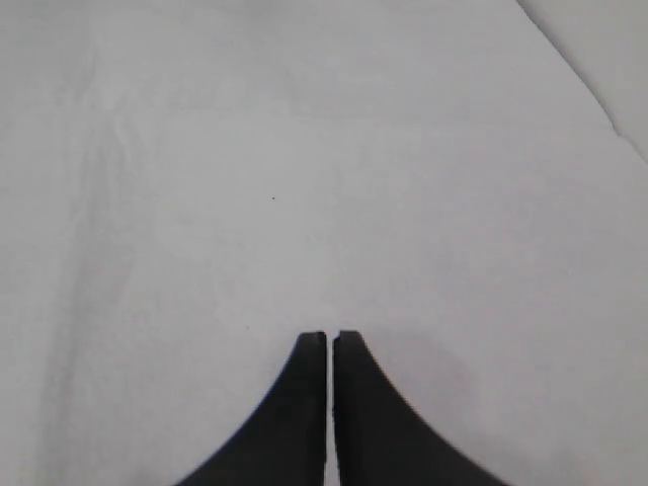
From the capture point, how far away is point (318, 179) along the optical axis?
11.86 inches

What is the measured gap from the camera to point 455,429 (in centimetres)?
22.2

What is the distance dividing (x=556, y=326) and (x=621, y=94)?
27.6 centimetres

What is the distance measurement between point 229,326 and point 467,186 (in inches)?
7.21

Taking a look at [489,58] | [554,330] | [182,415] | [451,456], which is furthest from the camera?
[489,58]

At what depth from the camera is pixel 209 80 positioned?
337mm

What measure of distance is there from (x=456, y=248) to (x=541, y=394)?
88mm

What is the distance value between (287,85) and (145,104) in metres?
0.098

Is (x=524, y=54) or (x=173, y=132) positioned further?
(x=524, y=54)

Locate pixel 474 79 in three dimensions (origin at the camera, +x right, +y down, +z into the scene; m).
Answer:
(0.119, -0.118, 0.415)

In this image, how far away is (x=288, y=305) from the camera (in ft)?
0.796

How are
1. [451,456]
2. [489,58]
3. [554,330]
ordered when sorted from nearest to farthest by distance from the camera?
[451,456] → [554,330] → [489,58]

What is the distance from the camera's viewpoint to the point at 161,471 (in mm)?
187

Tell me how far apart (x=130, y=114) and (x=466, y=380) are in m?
0.239

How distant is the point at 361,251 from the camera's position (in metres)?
0.274

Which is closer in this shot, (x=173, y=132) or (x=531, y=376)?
(x=531, y=376)

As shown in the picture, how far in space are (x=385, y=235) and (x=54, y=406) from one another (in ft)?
0.582

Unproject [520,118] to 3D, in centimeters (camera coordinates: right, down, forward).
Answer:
(15.0, -8.1, 39.4)

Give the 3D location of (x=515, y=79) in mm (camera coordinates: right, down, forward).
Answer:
(159, -122, 430)

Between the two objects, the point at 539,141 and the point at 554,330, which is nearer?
the point at 554,330

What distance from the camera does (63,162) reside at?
0.873 ft

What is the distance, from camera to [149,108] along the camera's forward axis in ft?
1.007

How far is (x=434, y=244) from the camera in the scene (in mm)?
290
